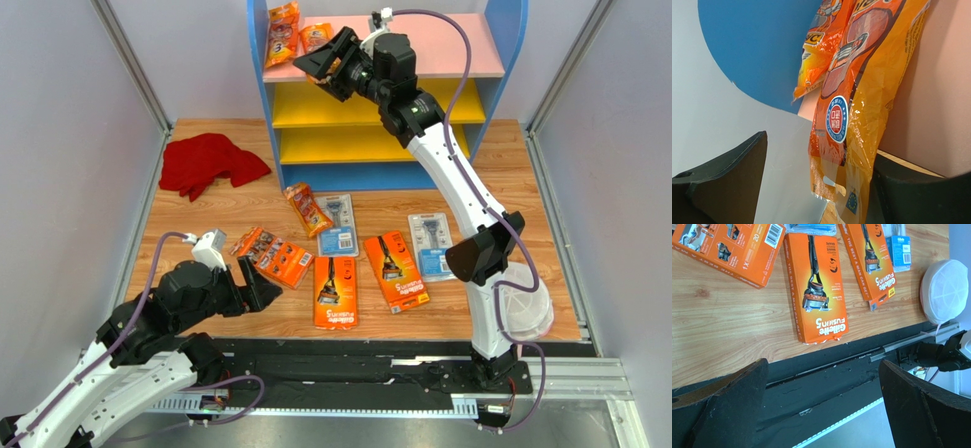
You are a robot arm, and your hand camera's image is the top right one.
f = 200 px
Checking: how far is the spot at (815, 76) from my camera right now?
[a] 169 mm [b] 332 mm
[a] 169 mm
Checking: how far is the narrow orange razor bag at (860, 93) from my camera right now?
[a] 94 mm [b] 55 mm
[a] 94 mm
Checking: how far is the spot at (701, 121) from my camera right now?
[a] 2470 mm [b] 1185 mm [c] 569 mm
[c] 569 mm
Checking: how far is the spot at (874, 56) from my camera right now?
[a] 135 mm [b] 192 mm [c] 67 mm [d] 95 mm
[d] 95 mm
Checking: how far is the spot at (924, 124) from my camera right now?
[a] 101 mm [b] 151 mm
[a] 101 mm
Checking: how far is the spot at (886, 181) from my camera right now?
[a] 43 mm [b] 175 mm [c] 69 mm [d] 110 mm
[c] 69 mm
